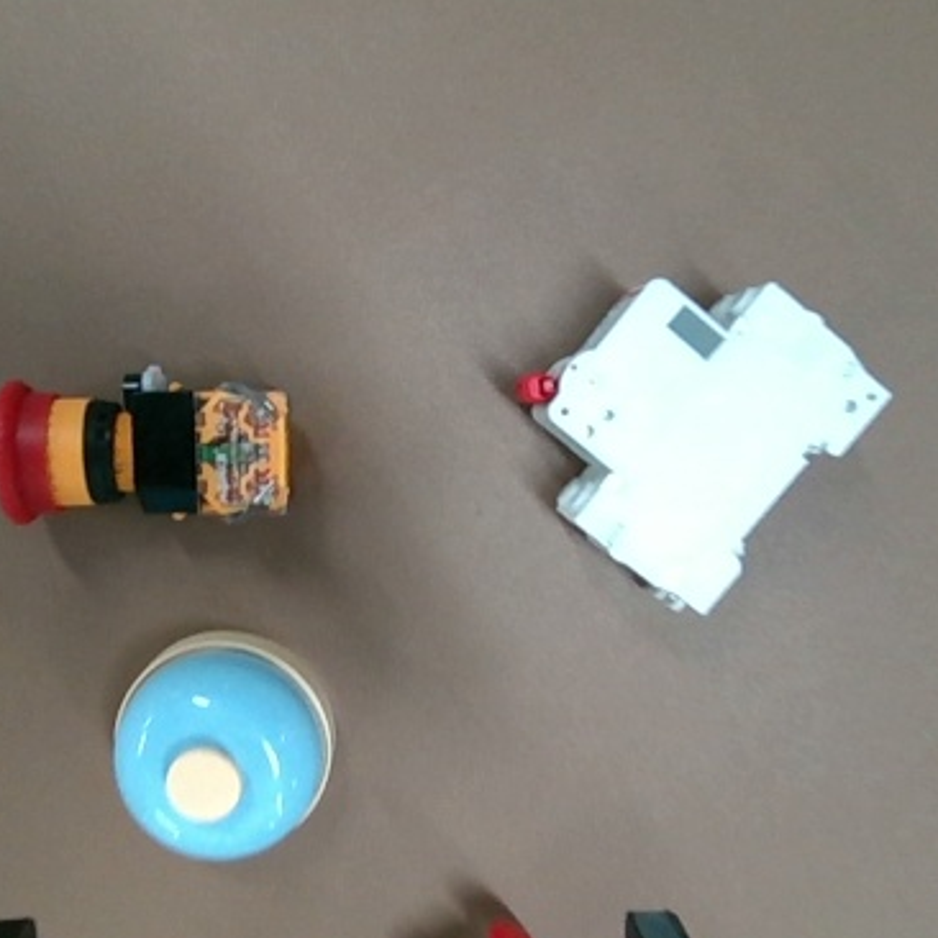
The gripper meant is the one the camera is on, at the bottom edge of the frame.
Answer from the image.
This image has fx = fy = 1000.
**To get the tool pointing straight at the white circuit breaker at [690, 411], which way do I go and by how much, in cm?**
Right: 8.5 cm / up: 8.9 cm

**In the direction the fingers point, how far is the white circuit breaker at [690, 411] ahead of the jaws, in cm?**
Approximately 9.5 cm

